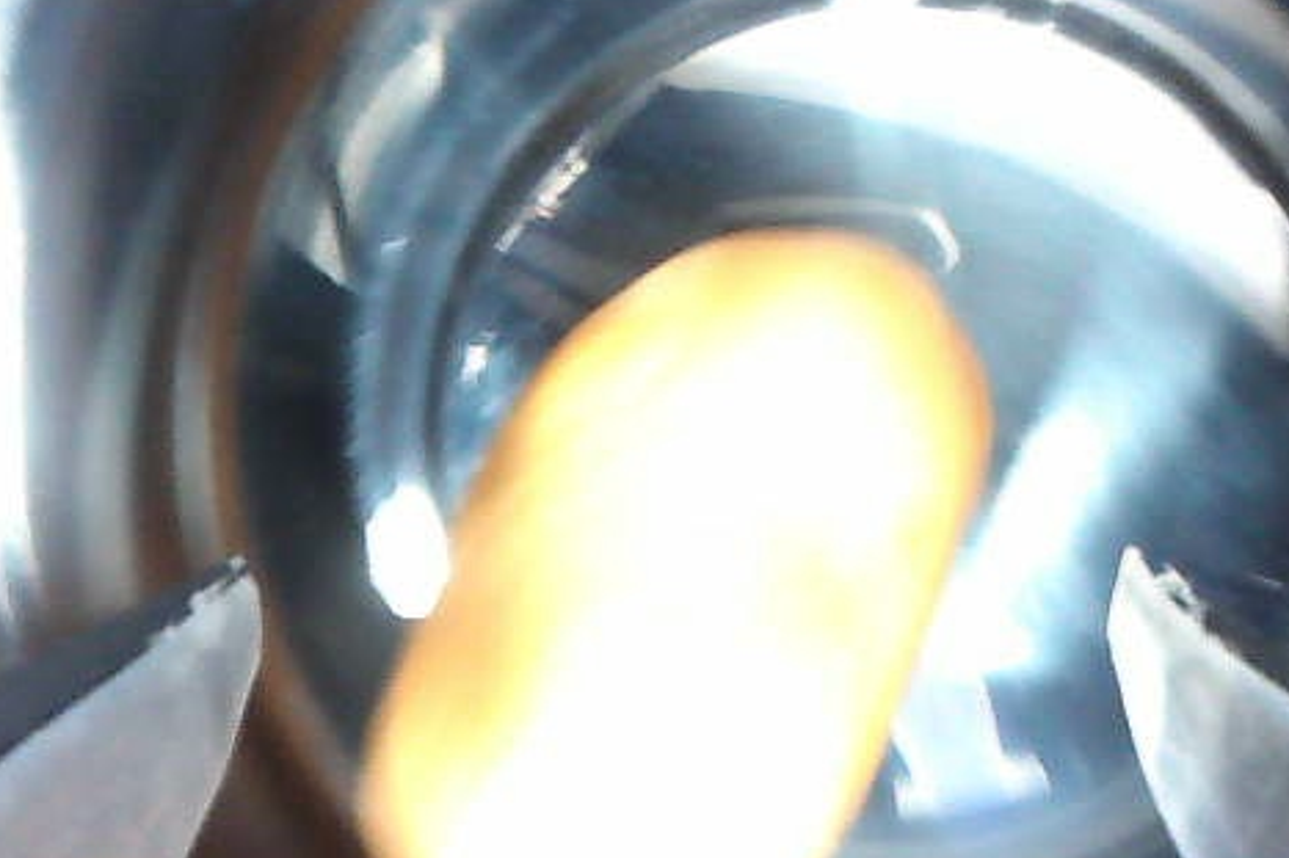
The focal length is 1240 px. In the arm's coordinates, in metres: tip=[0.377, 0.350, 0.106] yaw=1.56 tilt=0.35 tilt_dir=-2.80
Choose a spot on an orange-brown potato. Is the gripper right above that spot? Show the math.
Orange-brown potato: at (691, 583)
Where the gripper would land: (710, 597)
Offset right in the image ≈ 0.000 m
Offset up in the image ≈ 0.006 m
Image right, in the arm's axes = (cos(yaw), sin(yaw)) = (cos(1.56), sin(1.56)) = (0.011, 1.000)
Image up, in the arm's axes = (-sin(yaw), cos(yaw)) = (-1.000, 0.011)
Move = offset right × image right + offset up × image up = 0.000 × (0.011, 1.000) + 0.006 × (-1.000, 0.011) = (-0.006, 0.000) m
Target = tip + move = (0.377, 0.350) + (-0.006, 0.000) = (0.371, 0.350) m
Length of the move = √((-0.006)² + 0.000²) = 0.006 m
Lined up (within 0.02 m)? 0.006 < 0.02, so yes
